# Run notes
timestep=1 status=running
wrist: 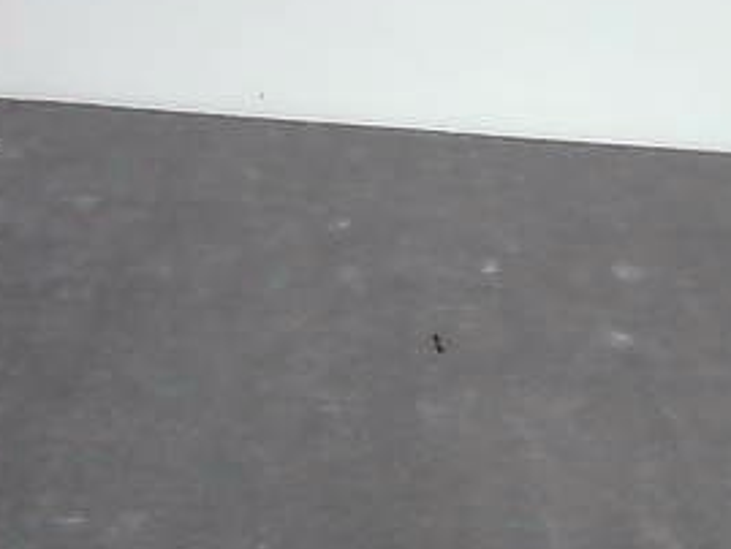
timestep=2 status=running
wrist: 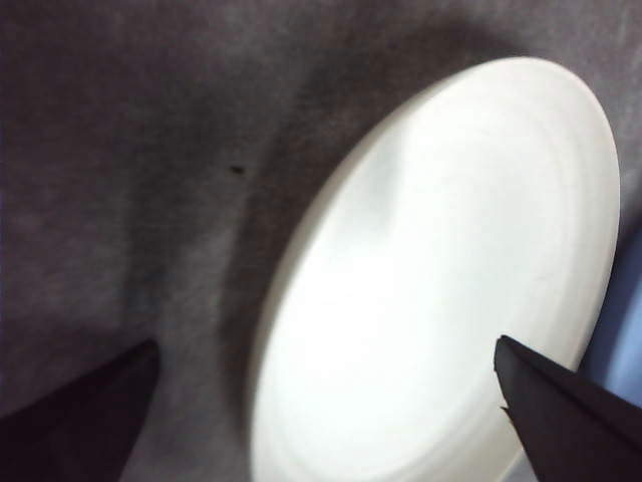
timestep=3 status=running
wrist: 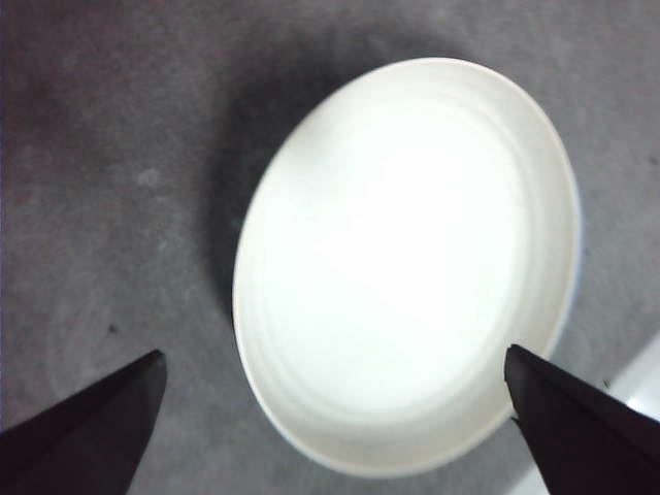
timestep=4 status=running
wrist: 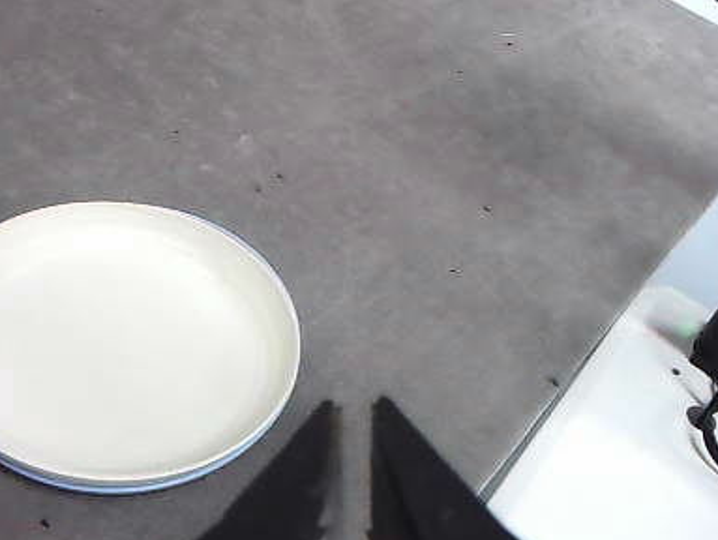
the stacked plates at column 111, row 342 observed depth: 0.508 metres
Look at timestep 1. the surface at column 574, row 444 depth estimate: 0.424 metres
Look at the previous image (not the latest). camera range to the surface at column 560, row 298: 0.277 metres
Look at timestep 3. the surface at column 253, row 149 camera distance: 0.220 metres
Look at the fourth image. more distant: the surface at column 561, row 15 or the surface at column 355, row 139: The surface at column 561, row 15
